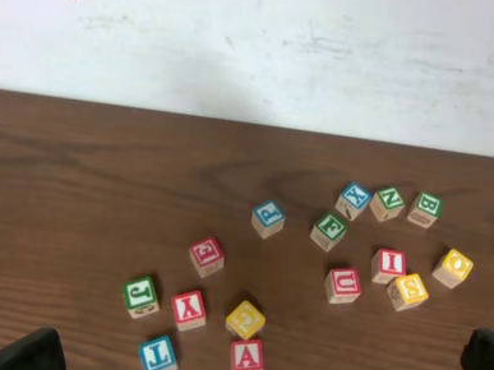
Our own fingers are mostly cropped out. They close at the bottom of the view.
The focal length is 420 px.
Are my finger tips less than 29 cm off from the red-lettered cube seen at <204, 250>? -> no
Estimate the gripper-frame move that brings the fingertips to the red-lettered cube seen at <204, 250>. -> 6.2 cm left, 17.7 cm down, 32.3 cm forward
